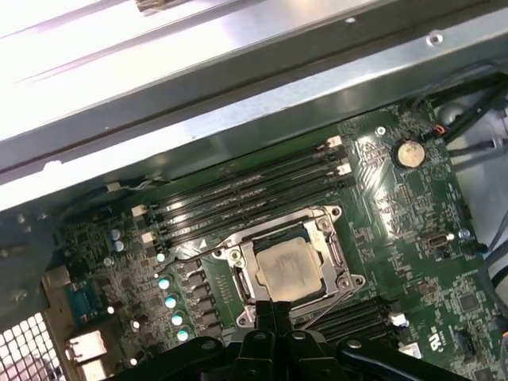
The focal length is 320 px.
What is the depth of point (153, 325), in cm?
24.0
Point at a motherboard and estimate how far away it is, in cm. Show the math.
Position in the image: (341, 221)
Endpoints: (103, 335), (474, 234)
Span in the image = sqrt((474 - 103)**2 + (335 - 234)**2) = 385 px
Real span ~ 28.3 cm
Distance = focal length * real span / span in the image = 320 * 28.3 / 385 = 23.5 cm
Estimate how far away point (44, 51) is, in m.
0.262
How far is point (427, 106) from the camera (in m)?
0.236
